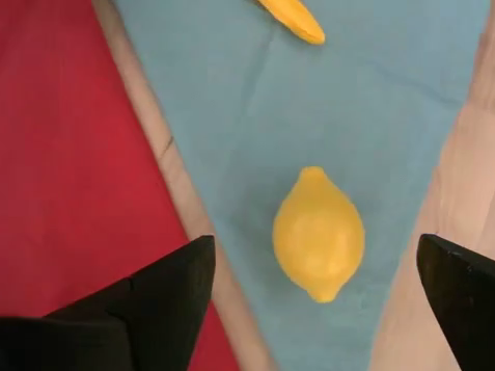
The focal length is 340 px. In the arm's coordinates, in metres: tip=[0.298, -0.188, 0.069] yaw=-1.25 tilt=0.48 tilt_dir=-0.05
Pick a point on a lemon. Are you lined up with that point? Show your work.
Lemon: at (319, 234)
Going straight down, the gripper lands at: (282, 242)
Error right in the image ~ 0.015 m
Error up in the image ~ 0.003 m
Image right, in the arm's axes = (cos(yaw), sin(yaw)) = (cos(-1.25), sin(-1.25)) = (0.315, -0.949)
Image up, in the arm's axes = (-sin(yaw), cos(yaw)) = (0.949, 0.315)
Move = error right * image right + error up * image up = 0.015 * (0.315, -0.949) + 0.003 * (0.949, 0.315) = (0.008, -0.013) m
New position = tip + move = (0.298, -0.188) + (0.008, -0.013) = (0.306, -0.201) m
Distance to move = sqrt(0.008**2 + (-0.013)**2) = 0.015 m
Lined up (within 0.02 m)? 0.015 < 0.02, so yes
